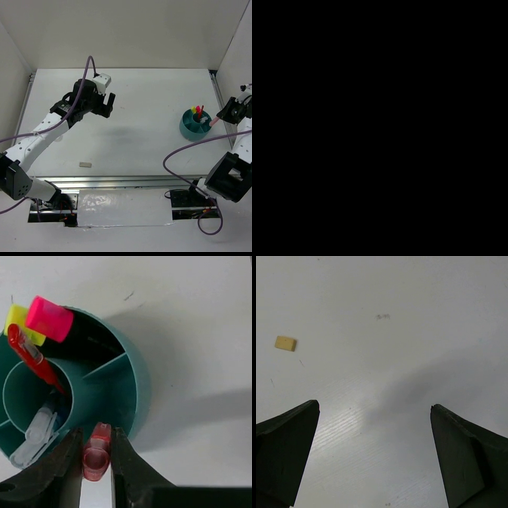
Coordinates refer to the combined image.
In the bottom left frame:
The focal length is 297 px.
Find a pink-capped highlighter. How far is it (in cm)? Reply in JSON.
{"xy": [51, 318], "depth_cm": 22.7}
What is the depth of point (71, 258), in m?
0.337
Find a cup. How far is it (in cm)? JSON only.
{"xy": [137, 386], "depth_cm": 22.2}
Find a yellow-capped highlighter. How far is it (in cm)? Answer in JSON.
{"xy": [17, 317], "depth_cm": 23.4}
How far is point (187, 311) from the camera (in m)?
0.302
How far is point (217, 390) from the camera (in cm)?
29.8
